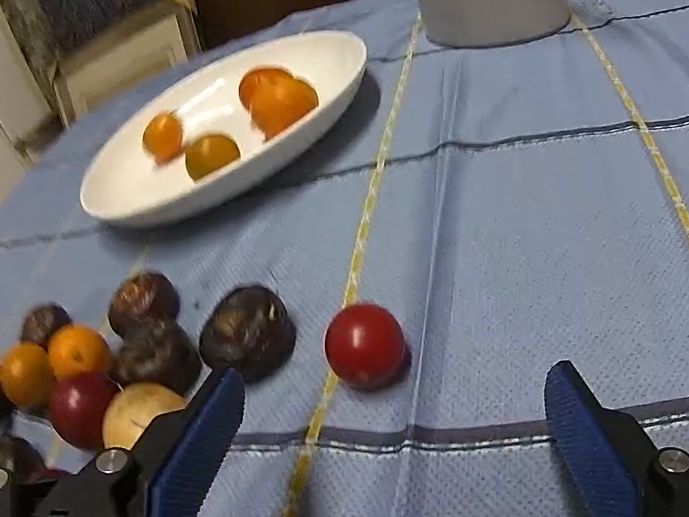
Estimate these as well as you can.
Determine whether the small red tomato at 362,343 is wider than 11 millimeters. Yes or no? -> Yes.
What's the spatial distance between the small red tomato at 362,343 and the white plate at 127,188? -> 288 millimeters.
